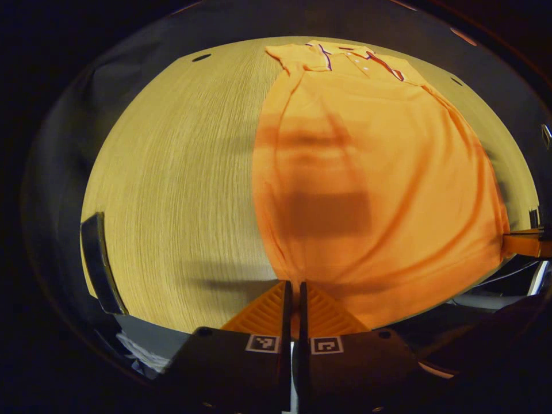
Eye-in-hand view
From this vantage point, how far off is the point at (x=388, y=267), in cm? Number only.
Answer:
13.5
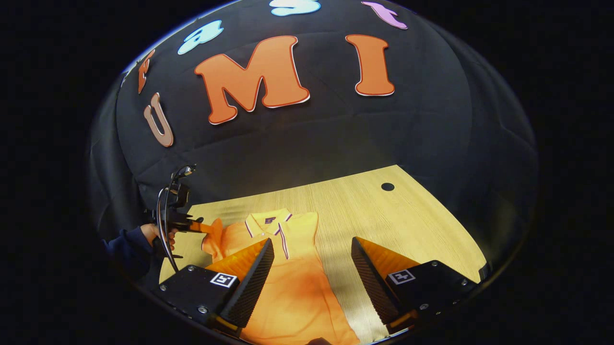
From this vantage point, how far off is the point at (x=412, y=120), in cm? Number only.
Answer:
48.0
